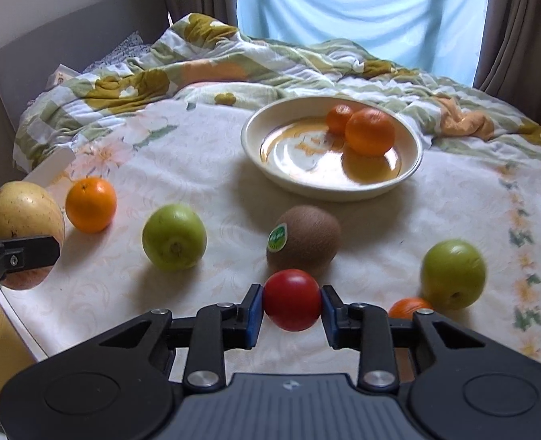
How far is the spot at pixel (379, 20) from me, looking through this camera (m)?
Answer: 1.145
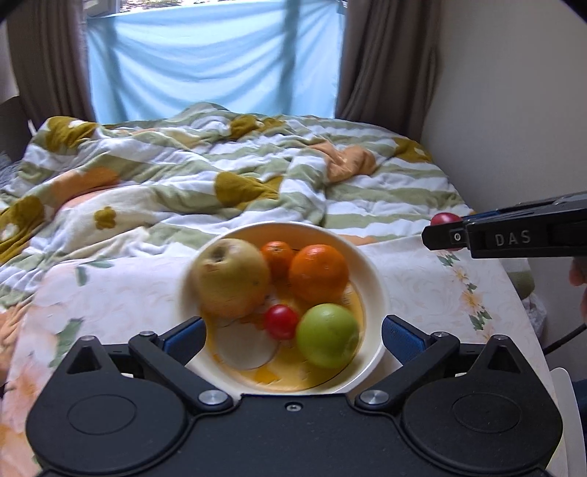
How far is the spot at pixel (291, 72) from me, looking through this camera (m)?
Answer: 1.136
